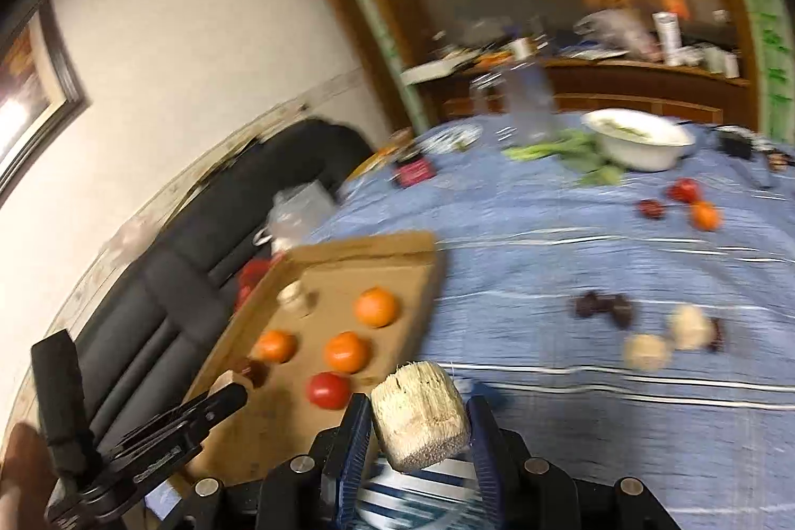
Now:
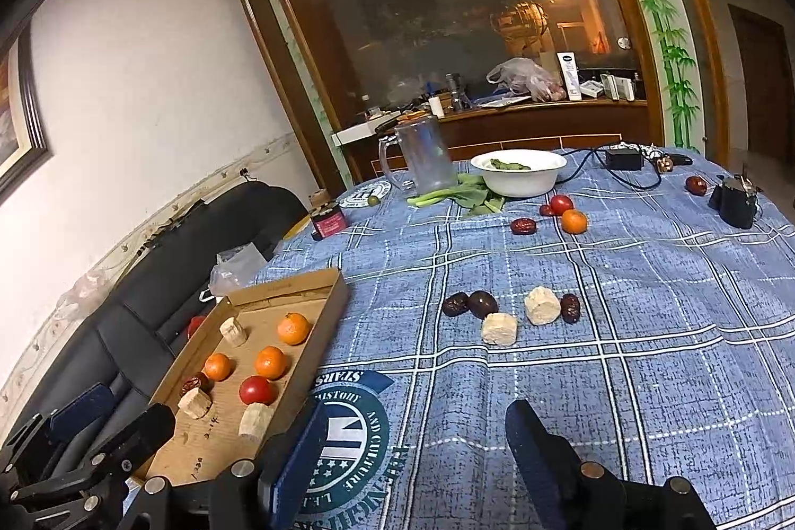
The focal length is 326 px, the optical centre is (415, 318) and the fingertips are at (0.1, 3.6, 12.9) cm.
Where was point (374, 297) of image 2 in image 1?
[476, 273]
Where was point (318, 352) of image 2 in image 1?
[409, 343]
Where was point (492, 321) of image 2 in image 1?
[641, 344]
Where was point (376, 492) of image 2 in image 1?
out of view
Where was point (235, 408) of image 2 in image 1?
[300, 404]
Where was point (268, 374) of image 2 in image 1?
[345, 368]
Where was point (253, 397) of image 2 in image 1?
[325, 401]
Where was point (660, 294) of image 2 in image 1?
[788, 334]
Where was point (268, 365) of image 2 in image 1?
[344, 357]
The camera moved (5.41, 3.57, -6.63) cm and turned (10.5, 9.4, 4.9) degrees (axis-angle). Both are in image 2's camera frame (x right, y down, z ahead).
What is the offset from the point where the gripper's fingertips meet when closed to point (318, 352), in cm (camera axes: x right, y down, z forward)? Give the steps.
In image 1: (409, 343)
Lens distortion: small
With the camera's turn undone = (409, 343) rotated by (-10.5, -9.4, -4.9) degrees = (359, 408)
Disparity in y = 408 - 352 = 56 px
Pixels from centre = 408 - 318 = 90 px
Depth = (focal length * move down - pixels from centre * move ahead) / disparity = (326 * 3.57 - 90 * (-6.63)) / 56 = (1163.82 - (-596.7)) / 56 = 1760.52 / 56 = 31.4 cm
Right of the camera ~ -9.6 cm
Down from the camera ~ 3.4 cm
Offset = (right, down, depth) - fingertips = (-9.6, 3.4, 31.4) - (0.1, 3.6, 12.9) = (-9.7, -0.2, 18.5) cm
Would closing now pinch that exact spot? no
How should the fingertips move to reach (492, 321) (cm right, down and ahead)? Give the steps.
In image 1: (641, 344)
Lens distortion: too large to triangulate
Depth ~ 24.9 cm
Right of the camera = (x - centre x) * depth / focal length = (492 - 415) * 24.9 / 326 = 5.9 cm
Down from the camera = (y - centre y) * depth / focal length = (321 - 318) * 24.9 / 326 = 0.2 cm
Offset = (right, down, depth) - fingertips = (5.9, 0.2, 24.9) - (0.1, 3.6, 12.9) = (5.8, -3.4, 12.0) cm
Would closing now pinch that exact spot? no
